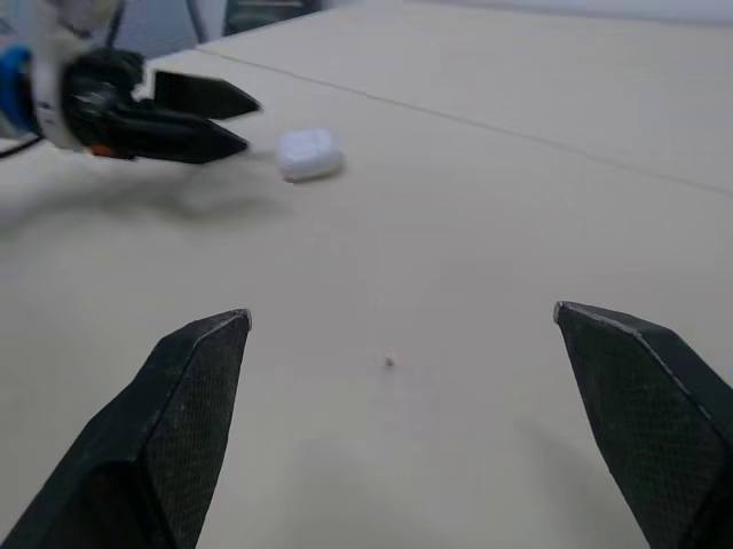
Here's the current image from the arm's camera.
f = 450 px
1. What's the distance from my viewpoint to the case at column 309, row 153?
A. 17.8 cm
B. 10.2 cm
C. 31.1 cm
C
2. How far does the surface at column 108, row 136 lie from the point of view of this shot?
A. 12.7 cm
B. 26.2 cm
B
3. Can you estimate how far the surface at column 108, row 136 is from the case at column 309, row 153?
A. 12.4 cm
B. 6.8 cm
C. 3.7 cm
A
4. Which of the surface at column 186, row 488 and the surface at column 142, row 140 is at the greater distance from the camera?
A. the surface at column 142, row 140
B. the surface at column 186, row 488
A
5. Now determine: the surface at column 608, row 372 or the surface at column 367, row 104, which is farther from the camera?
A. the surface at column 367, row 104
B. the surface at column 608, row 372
A
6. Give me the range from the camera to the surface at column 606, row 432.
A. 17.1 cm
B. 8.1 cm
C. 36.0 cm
B
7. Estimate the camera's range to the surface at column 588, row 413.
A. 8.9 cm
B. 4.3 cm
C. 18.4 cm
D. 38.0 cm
A
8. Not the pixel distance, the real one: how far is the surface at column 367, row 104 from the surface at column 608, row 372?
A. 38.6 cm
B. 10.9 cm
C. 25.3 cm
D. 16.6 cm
A
